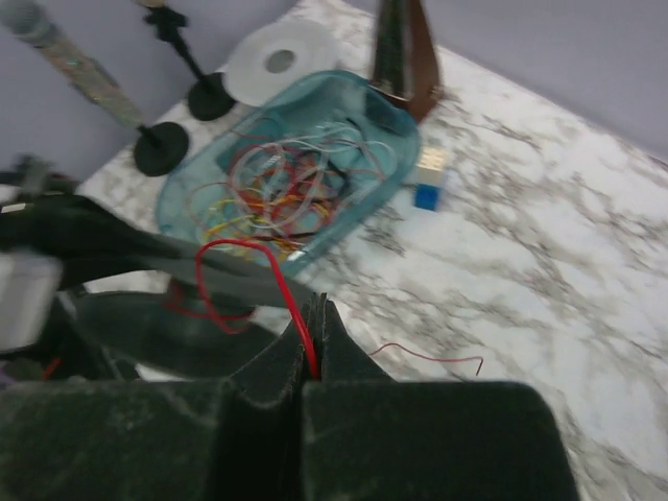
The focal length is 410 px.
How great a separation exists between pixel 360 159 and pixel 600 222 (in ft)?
1.119

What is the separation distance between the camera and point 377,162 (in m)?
0.628

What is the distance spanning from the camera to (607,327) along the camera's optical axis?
0.472 meters

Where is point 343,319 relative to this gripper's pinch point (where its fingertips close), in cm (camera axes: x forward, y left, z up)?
(39.8, -1.5, -7.0)

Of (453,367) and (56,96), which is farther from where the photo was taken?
(56,96)

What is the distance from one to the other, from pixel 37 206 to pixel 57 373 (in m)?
0.517

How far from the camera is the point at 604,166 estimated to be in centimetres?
55.3

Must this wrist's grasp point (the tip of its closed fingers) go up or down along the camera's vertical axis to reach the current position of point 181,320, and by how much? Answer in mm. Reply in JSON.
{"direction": "down", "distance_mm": 39}

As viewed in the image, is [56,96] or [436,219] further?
[56,96]

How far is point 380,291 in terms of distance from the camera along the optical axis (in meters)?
0.552

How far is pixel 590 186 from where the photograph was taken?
0.546 m

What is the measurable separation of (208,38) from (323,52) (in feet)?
0.917

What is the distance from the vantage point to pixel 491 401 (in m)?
0.033

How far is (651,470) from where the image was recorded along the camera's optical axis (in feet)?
1.347

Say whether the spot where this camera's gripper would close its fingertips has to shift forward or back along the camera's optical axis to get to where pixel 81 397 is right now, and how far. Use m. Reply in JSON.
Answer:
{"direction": "back", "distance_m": 0.116}

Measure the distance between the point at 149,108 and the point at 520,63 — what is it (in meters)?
0.673

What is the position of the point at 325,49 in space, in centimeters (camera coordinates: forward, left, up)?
(66.9, 1.9, 33.4)

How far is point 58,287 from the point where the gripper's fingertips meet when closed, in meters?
0.167

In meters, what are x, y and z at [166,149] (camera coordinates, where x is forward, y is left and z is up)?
(0.731, 0.306, 0.185)

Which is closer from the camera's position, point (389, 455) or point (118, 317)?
point (389, 455)

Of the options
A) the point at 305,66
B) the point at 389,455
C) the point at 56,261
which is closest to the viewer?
the point at 389,455

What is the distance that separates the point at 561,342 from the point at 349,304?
0.855 feet

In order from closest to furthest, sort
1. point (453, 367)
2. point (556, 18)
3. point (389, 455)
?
point (389, 455), point (453, 367), point (556, 18)

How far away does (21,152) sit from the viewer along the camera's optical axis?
0.696m

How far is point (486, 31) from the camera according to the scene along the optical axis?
625 millimetres

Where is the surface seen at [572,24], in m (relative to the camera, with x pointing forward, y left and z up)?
(0.515, -0.300, 0.291)

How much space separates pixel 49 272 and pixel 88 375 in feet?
1.593
